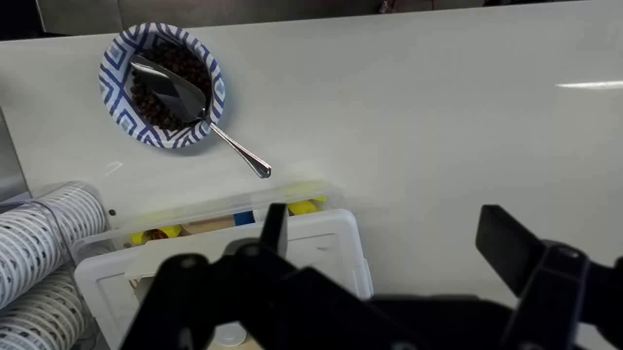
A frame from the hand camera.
the spot at pixel x=447, y=267/the spot at pixel x=301, y=87 closer to camera	spot at pixel x=301, y=87
the spot at pixel x=254, y=90 camera distance (centimetres)	48.0
dist the spot at pixel x=254, y=90 to the spot at pixel x=447, y=267 (centimetres)	40.0
the spot at pixel x=329, y=63 → the spot at pixel x=301, y=87 length (centimetres)	4.8
estimated 3D distance, the spot at pixel x=80, y=195 to the spot at pixel x=166, y=71 (centimetres)	21.7
sensor-to-spot at pixel x=166, y=71 distance (centimetres)	44.4
measured depth of the spot at pixel x=80, y=195 (centimetres)	49.5
